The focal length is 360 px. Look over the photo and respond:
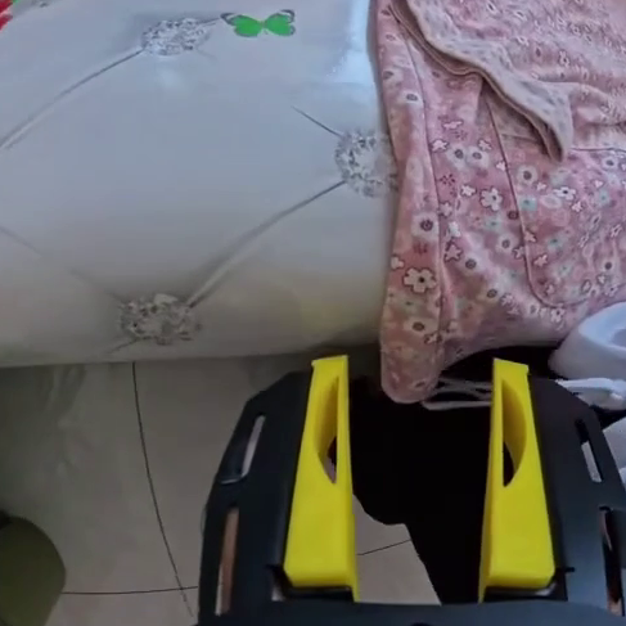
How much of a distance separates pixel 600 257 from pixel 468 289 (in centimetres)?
11.5

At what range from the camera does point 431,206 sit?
0.524ft

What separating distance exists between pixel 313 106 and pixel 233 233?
0.243ft

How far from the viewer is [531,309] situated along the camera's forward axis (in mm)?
174

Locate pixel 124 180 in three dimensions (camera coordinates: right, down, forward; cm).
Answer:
(-8.5, -5.7, 14.9)

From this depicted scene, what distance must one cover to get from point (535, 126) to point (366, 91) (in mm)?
103

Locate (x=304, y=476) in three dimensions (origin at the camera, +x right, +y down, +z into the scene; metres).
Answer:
(-0.004, 0.037, 0.079)

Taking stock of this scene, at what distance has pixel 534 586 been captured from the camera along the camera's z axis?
46 mm

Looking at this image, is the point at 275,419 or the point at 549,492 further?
the point at 275,419

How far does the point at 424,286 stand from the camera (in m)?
0.16

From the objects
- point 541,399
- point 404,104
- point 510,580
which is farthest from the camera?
point 404,104

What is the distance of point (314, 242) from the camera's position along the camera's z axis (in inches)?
6.45

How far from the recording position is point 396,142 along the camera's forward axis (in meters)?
0.16

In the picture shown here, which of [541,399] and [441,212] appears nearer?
[541,399]

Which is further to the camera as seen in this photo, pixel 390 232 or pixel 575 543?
pixel 390 232

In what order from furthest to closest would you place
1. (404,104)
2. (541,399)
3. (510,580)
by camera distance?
(404,104) > (541,399) > (510,580)

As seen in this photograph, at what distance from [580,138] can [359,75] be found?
0.16 metres

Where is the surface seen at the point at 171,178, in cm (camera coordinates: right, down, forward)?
(-6.4, -5.8, 15.3)

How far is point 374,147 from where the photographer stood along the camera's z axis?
169 mm

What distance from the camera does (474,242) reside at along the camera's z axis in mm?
166

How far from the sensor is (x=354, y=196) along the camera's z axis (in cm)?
16.6

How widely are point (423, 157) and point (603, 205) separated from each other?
0.437 feet

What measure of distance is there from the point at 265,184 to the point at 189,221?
36mm
